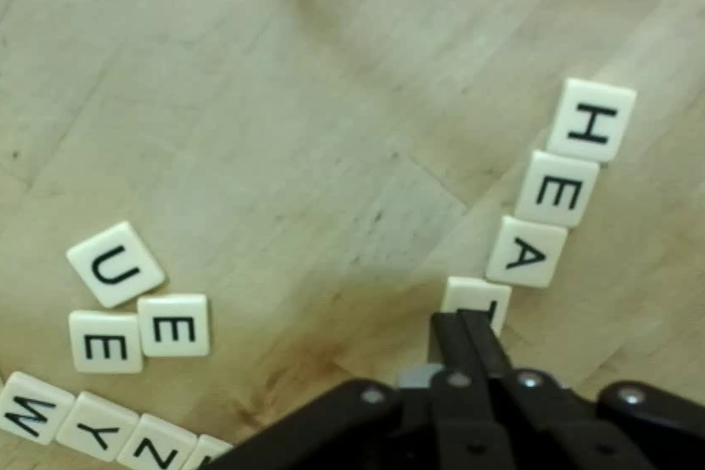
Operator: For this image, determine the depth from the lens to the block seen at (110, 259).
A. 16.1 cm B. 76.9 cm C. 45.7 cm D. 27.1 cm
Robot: A.
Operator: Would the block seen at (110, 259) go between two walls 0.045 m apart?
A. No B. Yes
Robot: B.
